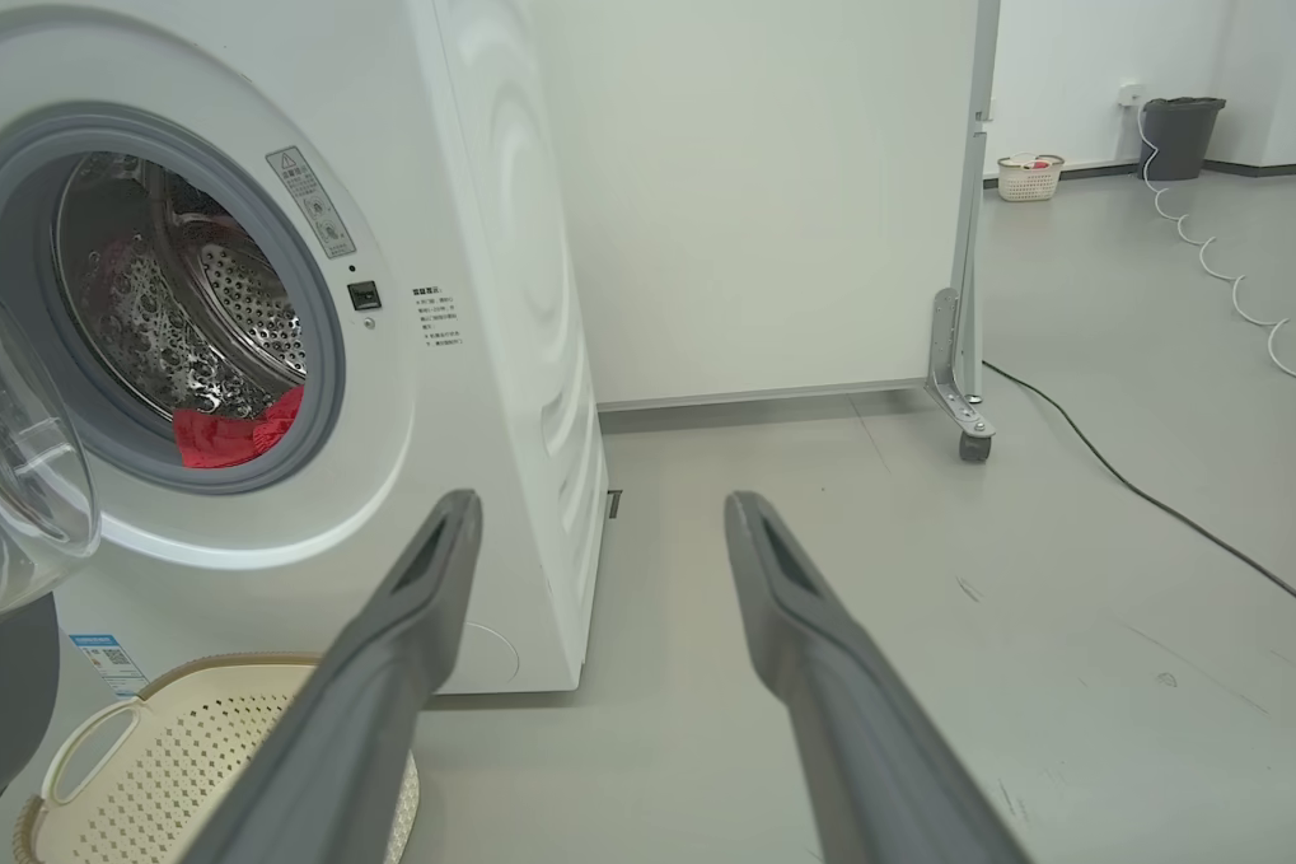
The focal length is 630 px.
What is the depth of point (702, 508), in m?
0.91
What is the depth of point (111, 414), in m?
0.57
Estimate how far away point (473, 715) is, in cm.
64.5
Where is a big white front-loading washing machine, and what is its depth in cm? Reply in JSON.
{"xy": [230, 177], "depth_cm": 42.5}
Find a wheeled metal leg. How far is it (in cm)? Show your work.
Pixel: (977, 429)
Endpoints: (934, 305), (974, 461)
Apparent span = sqrt((974 - 934)^2 + (461 - 305)^2) = 161 px
Actual span ≈ 24.3 cm
Distance = focal length * actual span / apparent span = 630 * 24.3 / 161 = 95.1 cm
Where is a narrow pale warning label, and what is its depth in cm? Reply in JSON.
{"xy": [288, 162], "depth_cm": 41.4}
